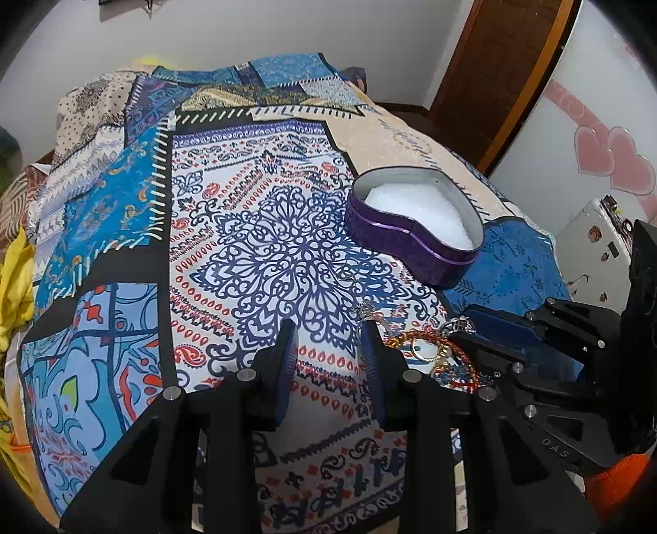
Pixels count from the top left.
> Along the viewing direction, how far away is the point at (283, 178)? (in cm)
20.5
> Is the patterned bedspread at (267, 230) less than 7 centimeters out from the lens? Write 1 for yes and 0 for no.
0
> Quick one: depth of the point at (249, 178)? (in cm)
19.4
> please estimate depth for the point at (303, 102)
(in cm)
26.9
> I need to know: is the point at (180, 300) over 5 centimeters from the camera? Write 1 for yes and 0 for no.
1
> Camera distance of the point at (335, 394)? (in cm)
10.8
